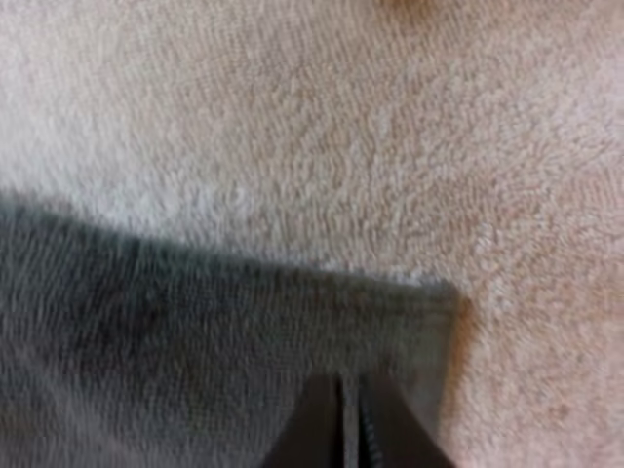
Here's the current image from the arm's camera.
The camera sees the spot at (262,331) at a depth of 0.151 meters.
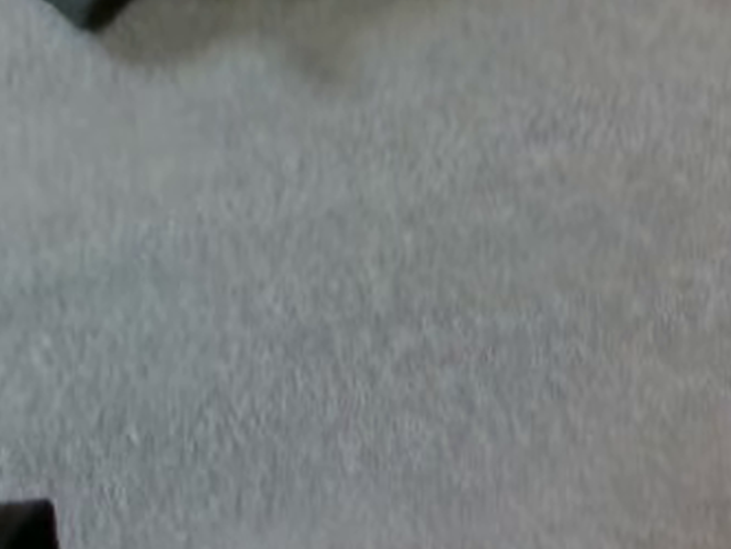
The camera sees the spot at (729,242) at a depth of 0.428 meters.
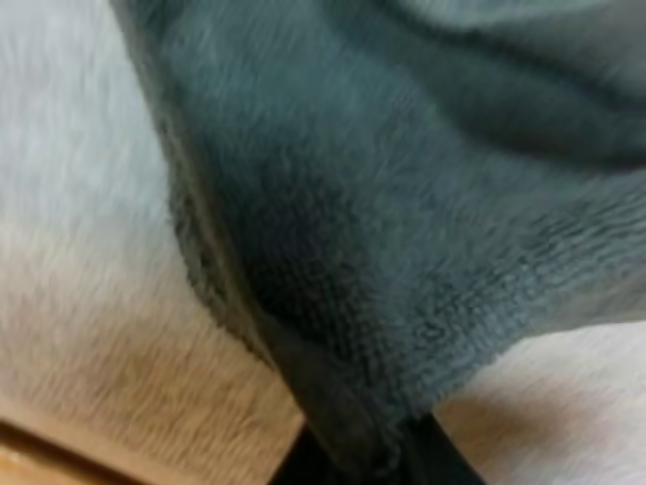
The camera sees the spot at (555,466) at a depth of 0.216 meters.
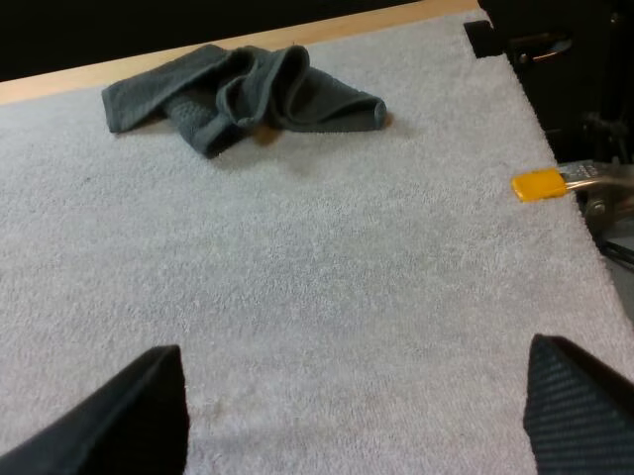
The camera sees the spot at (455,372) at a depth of 0.363 meters.
